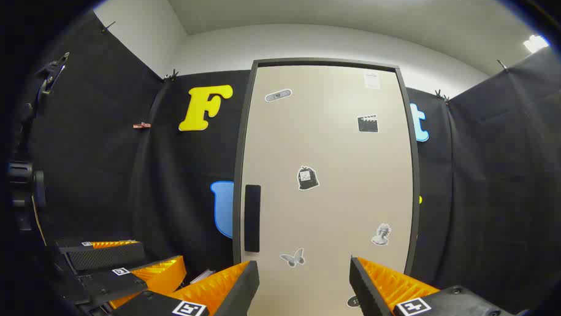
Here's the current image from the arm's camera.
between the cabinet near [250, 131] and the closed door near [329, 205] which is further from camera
the cabinet
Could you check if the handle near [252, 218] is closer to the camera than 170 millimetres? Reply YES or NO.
NO
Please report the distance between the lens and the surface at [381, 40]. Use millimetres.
1237 millimetres
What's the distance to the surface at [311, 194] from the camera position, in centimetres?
35.8 centimetres
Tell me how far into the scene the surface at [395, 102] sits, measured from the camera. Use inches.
14.6 inches
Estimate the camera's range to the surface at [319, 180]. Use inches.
14.3 inches
